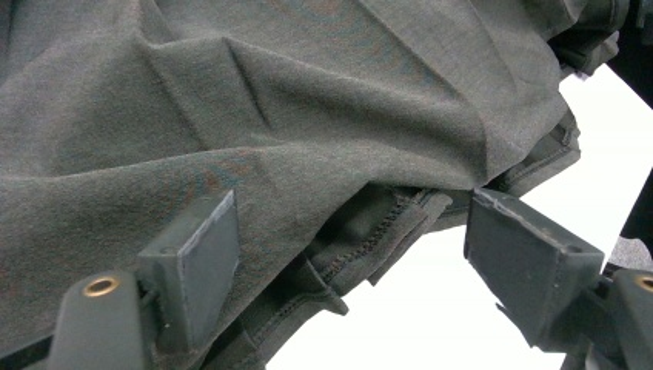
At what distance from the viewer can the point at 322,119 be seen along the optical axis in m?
0.17

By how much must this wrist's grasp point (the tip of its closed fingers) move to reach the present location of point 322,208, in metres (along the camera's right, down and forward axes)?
(-0.011, 0.002, 0.015)

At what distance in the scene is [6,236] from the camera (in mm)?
100

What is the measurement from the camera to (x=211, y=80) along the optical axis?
0.527ft

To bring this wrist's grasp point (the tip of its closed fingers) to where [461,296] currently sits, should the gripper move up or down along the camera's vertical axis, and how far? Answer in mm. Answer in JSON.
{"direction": "down", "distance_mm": 66}

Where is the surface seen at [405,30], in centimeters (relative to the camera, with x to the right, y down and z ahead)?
(4.8, -9.4, 20.1)

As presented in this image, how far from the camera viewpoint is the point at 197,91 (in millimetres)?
158

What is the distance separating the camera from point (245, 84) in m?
0.17

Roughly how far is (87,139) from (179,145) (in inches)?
1.40

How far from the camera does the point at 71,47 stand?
16.2cm

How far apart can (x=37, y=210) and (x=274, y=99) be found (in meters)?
0.10

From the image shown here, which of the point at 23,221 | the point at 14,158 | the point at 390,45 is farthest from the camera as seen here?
the point at 390,45

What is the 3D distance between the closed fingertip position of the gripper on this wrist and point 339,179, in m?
0.02

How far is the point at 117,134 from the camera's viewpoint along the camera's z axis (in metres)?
0.14

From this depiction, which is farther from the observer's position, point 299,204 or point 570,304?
point 299,204

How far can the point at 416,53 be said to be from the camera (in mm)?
200

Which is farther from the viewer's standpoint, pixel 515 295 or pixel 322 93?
pixel 322 93

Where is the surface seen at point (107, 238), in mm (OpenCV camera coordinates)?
(-74, 18, 112)

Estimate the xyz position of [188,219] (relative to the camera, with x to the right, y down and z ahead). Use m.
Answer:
(-0.033, 0.008, 0.080)

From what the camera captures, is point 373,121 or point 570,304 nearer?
point 570,304

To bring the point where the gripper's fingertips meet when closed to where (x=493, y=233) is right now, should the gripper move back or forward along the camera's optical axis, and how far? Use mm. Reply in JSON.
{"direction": "back", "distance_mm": 25}

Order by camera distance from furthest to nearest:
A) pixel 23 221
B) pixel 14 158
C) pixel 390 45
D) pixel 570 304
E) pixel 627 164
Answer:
pixel 627 164
pixel 390 45
pixel 14 158
pixel 23 221
pixel 570 304

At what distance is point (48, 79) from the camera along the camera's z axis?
156mm

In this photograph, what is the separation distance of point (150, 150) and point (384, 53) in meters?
0.14

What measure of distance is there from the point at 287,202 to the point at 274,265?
2.4 cm

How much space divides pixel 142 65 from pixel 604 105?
0.46m

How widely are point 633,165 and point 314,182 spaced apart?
386 millimetres
